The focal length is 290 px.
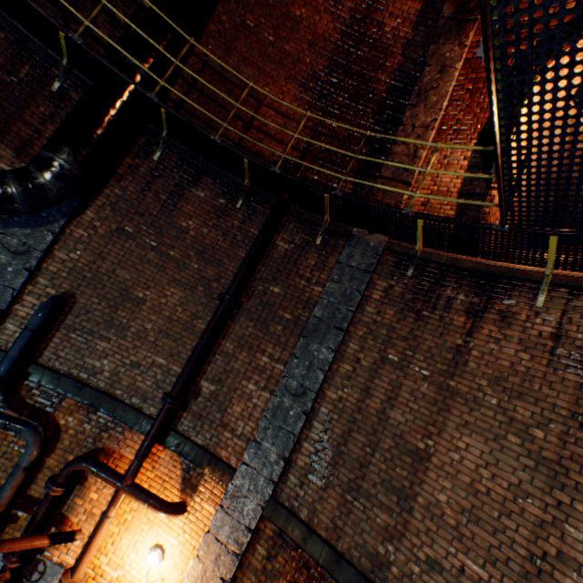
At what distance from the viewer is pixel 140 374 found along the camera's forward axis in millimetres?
5496

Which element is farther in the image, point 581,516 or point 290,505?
point 290,505

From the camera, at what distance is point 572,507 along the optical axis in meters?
3.19

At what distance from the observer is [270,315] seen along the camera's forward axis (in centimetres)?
570

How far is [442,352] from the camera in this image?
4.59 meters

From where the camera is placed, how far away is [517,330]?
4.21 meters

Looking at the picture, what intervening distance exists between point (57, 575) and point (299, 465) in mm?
4456

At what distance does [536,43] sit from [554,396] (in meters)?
5.74

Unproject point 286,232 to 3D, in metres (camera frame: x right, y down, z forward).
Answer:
(-0.10, -1.23, 6.09)

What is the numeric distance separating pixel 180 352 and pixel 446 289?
495 cm

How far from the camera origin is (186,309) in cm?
575

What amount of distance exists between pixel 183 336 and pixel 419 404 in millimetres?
4312

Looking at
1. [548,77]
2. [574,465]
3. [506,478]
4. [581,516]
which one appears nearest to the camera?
[581,516]

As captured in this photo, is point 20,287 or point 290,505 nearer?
point 290,505

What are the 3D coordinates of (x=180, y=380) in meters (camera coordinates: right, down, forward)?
(-1.94, 1.56, 5.11)

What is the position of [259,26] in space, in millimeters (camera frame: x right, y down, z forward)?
(-674, -5514, 6074)

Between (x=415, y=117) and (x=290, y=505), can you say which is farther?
(x=415, y=117)

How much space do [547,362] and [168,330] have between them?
605cm

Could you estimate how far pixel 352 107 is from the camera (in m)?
6.24

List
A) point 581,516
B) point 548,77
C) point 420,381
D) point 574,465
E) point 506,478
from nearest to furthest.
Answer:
point 581,516 → point 574,465 → point 506,478 → point 420,381 → point 548,77

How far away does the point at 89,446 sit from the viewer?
5.23 m

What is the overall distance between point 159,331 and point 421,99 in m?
6.78

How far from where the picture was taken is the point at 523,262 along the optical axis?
434 cm
